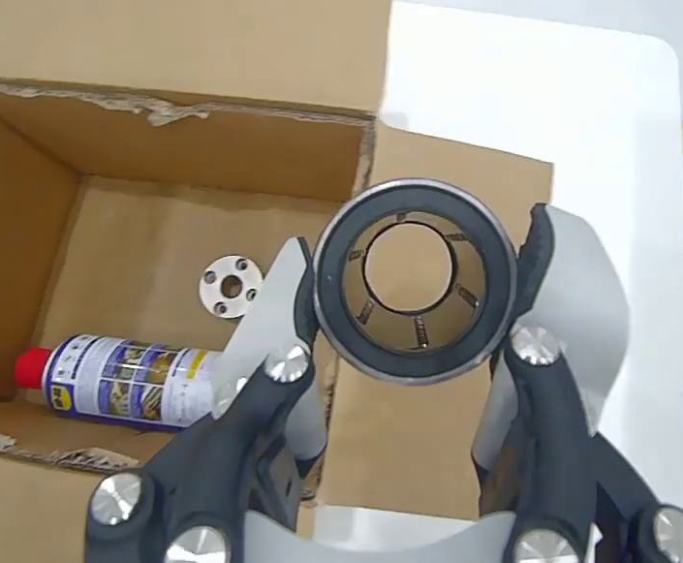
In this photo, of point 482,78 and point 167,108, the more distant one is point 482,78.
From where the picture was taken, point 315,34 is about 12 inches away.
From where the picture was taken, point 502,92 is about 18 inches away.
The distance between the lens and point 239,50 is 12 inches.
By my estimate, point 362,312 is 4 inches from the camera.
Along the camera's viewing axis, point 116,559 is 3 inches out.
